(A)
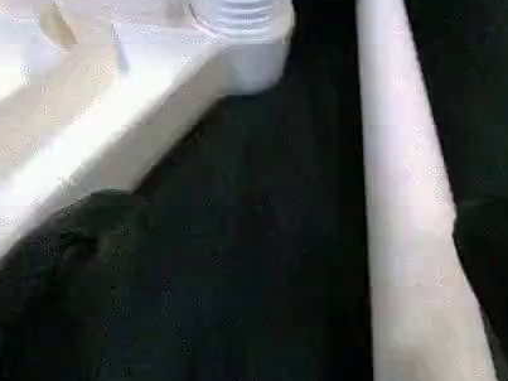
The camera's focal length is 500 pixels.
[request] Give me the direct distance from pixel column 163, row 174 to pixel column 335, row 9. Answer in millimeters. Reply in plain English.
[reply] About 197 mm, straight-line.
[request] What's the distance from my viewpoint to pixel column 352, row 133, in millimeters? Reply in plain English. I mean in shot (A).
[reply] 287 mm, roughly.
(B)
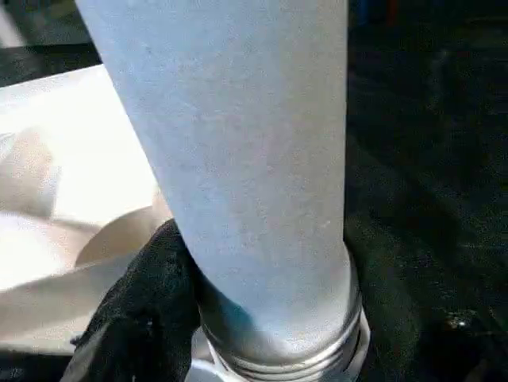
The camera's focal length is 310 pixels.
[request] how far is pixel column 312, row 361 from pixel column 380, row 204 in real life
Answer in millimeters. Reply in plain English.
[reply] Around 176 mm.
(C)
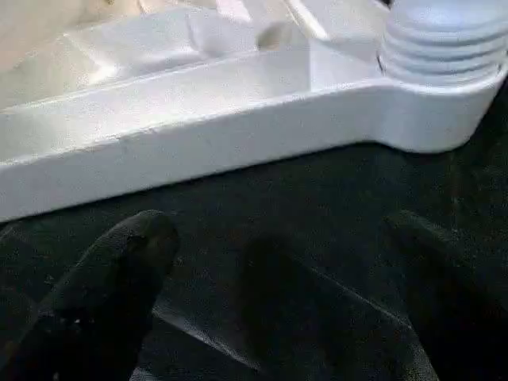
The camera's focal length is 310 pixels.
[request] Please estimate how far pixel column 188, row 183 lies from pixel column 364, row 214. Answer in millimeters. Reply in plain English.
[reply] It comes to 109 mm.
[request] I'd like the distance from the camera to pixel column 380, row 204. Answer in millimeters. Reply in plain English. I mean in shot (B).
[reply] 241 mm.
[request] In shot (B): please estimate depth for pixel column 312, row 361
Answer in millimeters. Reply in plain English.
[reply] Approximately 90 mm.
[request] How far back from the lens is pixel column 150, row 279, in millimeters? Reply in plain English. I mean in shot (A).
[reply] About 223 mm.
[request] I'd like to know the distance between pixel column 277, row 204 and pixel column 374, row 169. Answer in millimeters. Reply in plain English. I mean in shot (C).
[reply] Approximately 62 mm.
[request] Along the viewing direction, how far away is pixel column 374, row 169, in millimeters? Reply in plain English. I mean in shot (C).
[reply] That's 185 mm.
